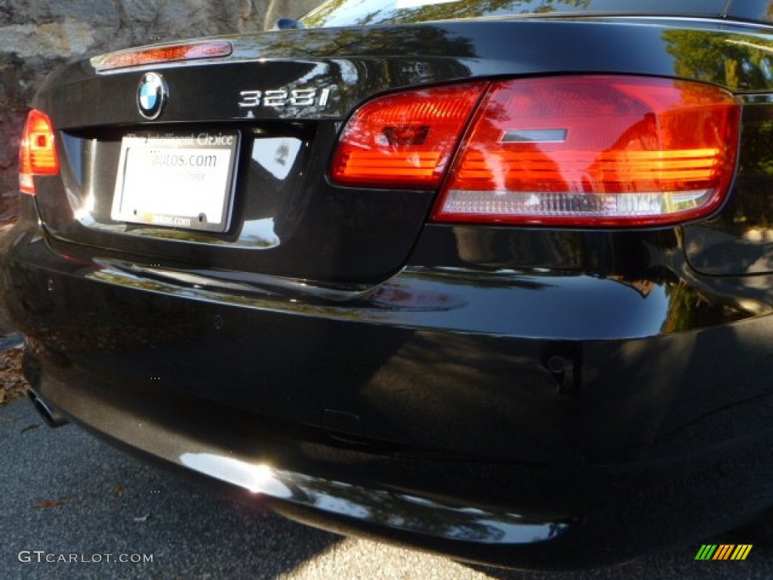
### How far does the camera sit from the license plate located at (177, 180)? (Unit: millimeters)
The camera is 2004 mm from the license plate located at (177, 180).

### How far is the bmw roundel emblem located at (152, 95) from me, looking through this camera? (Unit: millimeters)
I'd say 1989 mm.

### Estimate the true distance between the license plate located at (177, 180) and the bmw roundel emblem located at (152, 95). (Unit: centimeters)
My estimate is 14.7 cm.

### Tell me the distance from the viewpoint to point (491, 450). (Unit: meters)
1.706 m, roughly.

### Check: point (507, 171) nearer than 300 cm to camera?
yes

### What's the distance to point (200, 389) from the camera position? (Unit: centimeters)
193.1 cm or so.

